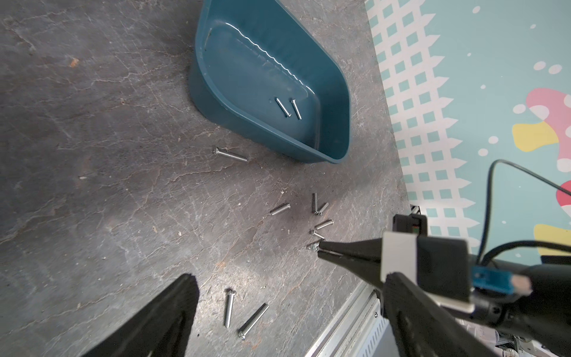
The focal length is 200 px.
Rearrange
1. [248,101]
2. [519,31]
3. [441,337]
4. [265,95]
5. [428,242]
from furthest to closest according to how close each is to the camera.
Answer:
[519,31]
[265,95]
[248,101]
[428,242]
[441,337]

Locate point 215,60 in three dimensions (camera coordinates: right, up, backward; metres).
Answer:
(-0.089, 0.130, -0.245)

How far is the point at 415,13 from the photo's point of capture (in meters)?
0.619

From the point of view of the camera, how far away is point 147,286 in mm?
173

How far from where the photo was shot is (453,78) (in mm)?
581

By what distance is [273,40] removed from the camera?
0.284m

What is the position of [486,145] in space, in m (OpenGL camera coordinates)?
(0.557, 0.072, -0.556)

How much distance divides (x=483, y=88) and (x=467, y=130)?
105mm

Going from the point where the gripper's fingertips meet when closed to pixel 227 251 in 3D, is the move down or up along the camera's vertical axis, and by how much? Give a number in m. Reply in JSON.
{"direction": "down", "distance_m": 0.033}

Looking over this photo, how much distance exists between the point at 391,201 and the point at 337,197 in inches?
10.43

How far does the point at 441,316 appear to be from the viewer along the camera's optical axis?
0.066 metres

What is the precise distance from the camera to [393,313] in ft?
0.292

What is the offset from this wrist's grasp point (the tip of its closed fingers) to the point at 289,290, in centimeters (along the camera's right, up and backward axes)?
(0.3, -10.1, -18.0)

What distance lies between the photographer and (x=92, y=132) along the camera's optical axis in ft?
0.536

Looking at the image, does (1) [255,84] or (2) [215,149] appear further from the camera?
(1) [255,84]

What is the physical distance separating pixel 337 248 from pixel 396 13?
0.774 m

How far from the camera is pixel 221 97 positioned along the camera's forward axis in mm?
174

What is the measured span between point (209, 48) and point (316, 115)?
0.654 feet

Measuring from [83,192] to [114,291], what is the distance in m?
0.077

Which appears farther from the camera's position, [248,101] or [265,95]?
[265,95]

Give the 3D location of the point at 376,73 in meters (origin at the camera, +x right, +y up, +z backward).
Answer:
(0.276, 0.291, -0.620)

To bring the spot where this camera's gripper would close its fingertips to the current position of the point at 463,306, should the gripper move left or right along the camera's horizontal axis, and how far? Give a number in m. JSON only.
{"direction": "right", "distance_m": 0.099}

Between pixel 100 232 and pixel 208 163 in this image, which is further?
pixel 208 163

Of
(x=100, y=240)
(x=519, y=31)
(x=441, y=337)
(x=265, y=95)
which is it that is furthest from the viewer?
(x=519, y=31)

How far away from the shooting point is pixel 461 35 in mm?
552

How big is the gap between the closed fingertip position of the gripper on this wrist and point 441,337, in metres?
0.058

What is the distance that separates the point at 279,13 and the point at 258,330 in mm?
365
